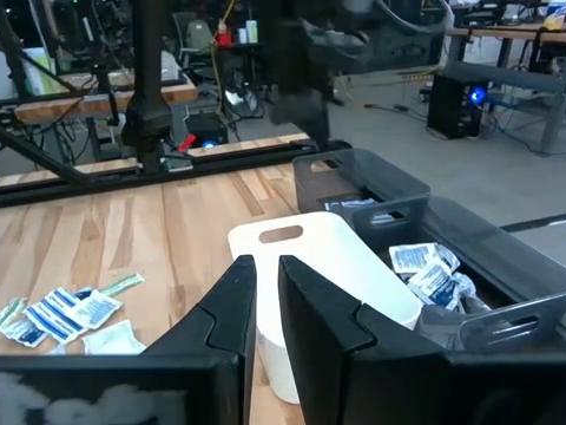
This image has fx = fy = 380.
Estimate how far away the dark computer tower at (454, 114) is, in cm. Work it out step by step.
Actual size ≈ 45.7 cm
Opposite edges: (451, 139), (460, 79)
Size in pixels = √((460 - 451)² + (139 - 79)²) = 61 px
Depth = focal length × actual size / size in pixels = 380 × 45.7 / 61 = 284.7 cm
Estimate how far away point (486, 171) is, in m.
2.527
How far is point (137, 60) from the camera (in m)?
0.667
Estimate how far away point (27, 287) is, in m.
0.512
